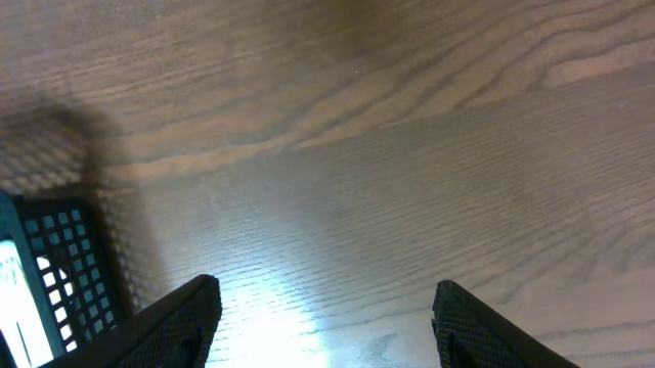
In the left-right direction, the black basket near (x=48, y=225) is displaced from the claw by 7.5 inches to the left.
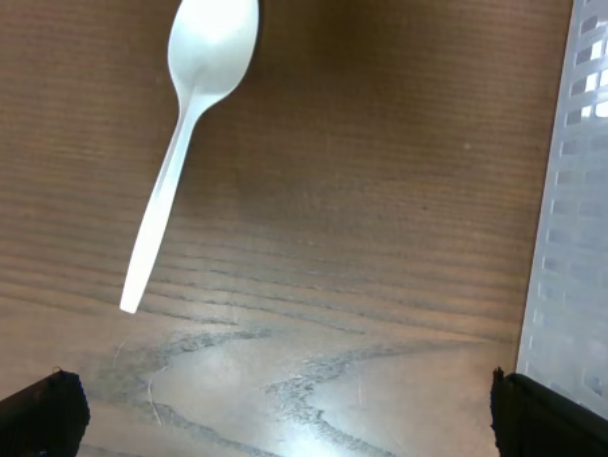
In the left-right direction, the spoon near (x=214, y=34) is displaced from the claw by 1.2 inches to the left.
